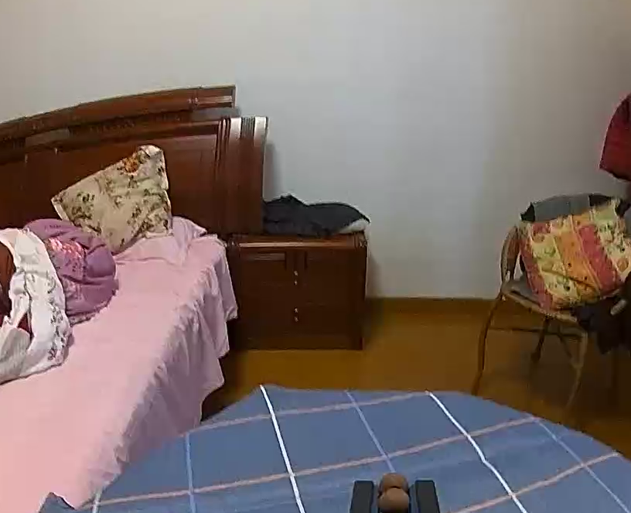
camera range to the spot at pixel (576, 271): 138.3cm.
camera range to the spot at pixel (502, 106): 206.8cm.
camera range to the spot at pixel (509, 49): 199.9cm.
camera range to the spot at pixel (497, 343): 195.5cm.
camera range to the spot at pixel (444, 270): 227.1cm.
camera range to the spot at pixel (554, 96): 205.1cm.
